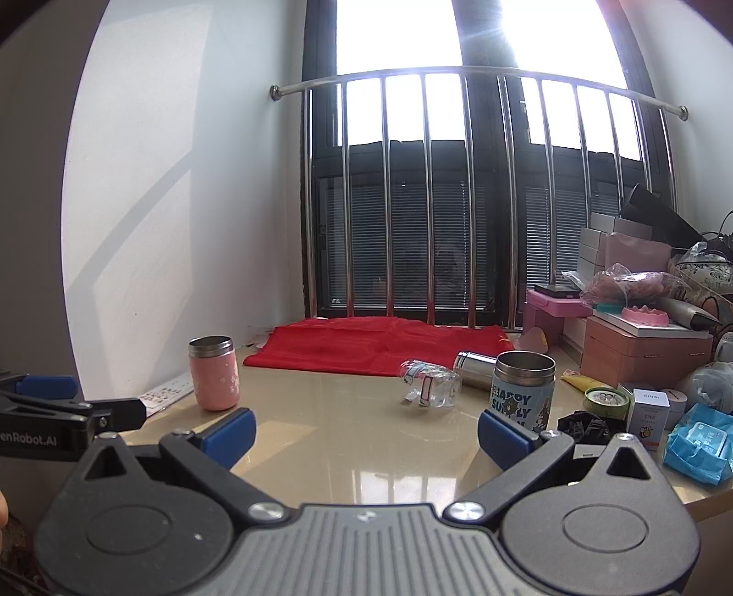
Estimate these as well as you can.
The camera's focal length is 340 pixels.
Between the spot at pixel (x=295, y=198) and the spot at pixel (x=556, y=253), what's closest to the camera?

the spot at pixel (x=556, y=253)

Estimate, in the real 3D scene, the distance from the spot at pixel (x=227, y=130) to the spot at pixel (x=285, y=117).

402 mm

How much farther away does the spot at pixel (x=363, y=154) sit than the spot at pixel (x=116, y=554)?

1034 mm

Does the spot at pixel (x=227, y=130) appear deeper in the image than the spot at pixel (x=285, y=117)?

no

